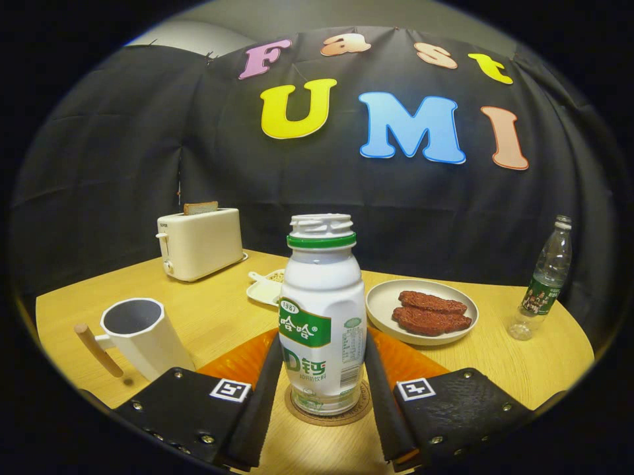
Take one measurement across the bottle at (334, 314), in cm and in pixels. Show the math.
True span ≈ 4.6 cm
Endpoints: (278, 316), (365, 313)
Apparent span = √((365 - 278)² + (316 - 313)²) = 87 px
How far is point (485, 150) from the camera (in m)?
0.531
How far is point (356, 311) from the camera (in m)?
0.105
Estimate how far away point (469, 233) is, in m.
0.628
